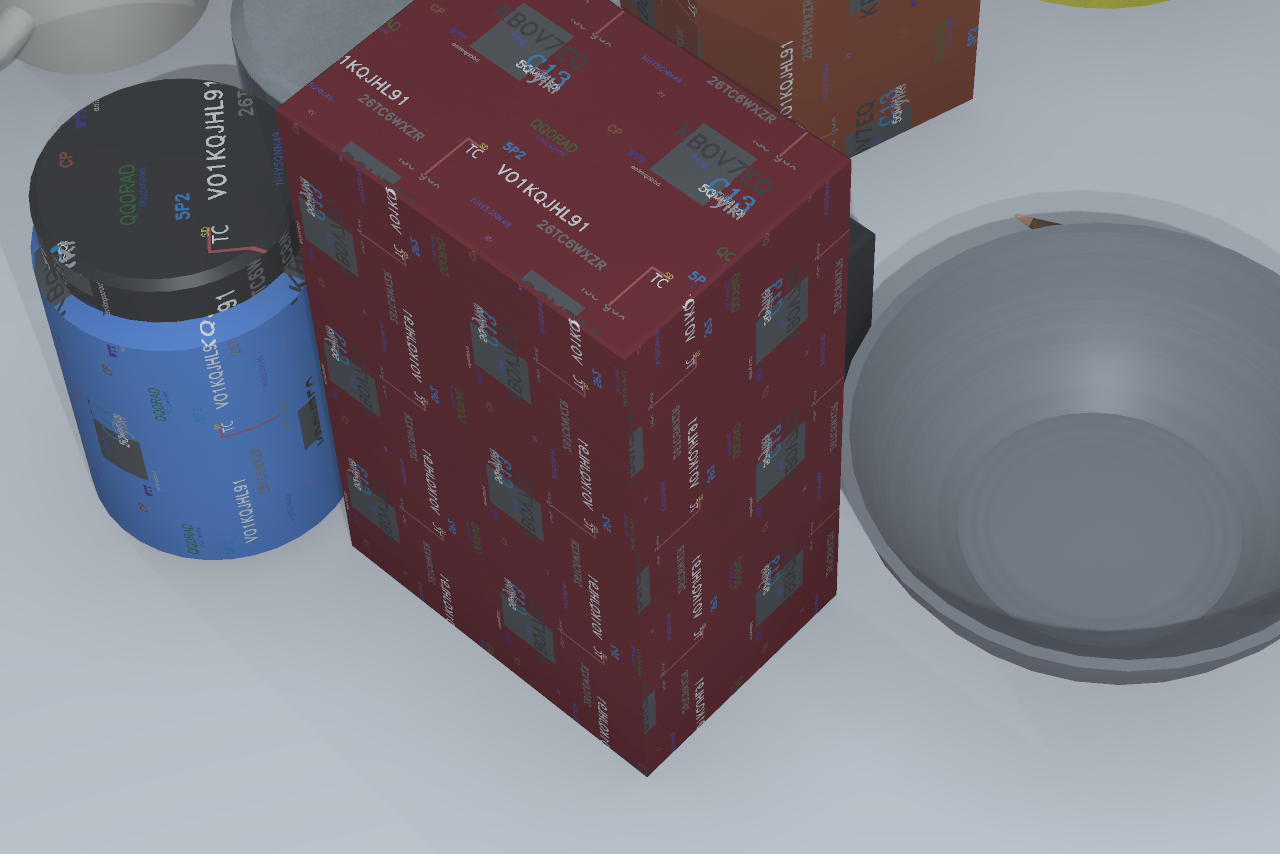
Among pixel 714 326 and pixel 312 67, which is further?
pixel 312 67

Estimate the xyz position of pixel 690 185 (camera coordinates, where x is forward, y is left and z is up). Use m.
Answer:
(0.679, -0.010, 0.049)

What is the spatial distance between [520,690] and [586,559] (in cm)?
8.2

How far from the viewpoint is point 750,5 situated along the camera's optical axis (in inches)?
32.48

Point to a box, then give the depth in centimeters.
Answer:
(579, 348), 66.6 centimeters

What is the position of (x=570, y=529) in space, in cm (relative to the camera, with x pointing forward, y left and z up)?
(72.6, 1.5, -2.2)

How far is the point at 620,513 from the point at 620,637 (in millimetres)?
51

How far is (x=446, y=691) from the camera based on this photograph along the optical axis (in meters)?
0.80

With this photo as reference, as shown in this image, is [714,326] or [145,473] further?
[145,473]

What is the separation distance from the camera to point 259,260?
0.74 m

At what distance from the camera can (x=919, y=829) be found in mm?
777

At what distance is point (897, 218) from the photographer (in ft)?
2.90

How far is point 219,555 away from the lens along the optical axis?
81.8cm

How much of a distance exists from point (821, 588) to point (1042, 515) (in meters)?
0.06

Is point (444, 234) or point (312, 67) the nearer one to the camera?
point (444, 234)

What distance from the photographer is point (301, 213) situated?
0.72 meters

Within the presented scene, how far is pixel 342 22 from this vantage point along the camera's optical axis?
0.88 meters

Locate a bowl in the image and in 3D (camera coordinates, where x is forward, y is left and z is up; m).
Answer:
(1079, 450), at (0.834, -0.110, -0.006)

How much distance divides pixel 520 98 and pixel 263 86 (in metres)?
0.20
